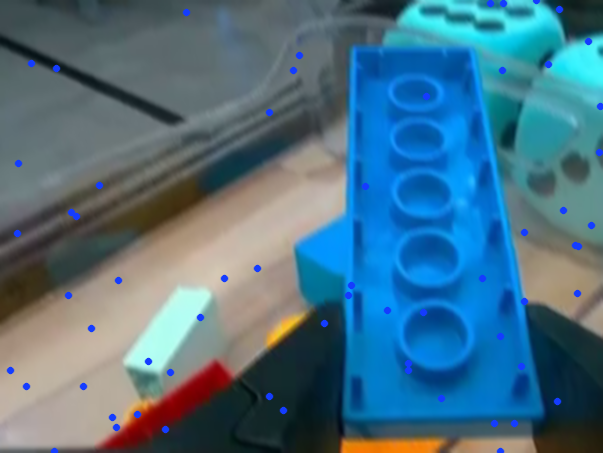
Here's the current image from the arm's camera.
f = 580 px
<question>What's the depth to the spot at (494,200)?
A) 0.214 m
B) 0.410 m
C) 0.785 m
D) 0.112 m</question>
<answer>D) 0.112 m</answer>
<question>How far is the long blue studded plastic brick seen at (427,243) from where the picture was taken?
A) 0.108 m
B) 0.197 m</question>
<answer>A) 0.108 m</answer>
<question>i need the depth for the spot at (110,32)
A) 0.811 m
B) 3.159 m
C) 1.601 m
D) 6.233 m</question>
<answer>B) 3.159 m</answer>
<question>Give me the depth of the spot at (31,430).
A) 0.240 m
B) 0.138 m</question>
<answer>A) 0.240 m</answer>
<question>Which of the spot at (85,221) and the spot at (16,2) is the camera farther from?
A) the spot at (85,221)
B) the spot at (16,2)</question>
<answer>B) the spot at (16,2)</answer>
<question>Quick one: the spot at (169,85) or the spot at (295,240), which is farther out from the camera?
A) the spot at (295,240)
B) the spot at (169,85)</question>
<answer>B) the spot at (169,85)</answer>
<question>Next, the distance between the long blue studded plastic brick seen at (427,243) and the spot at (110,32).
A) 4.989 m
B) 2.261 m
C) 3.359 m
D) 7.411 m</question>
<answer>C) 3.359 m</answer>
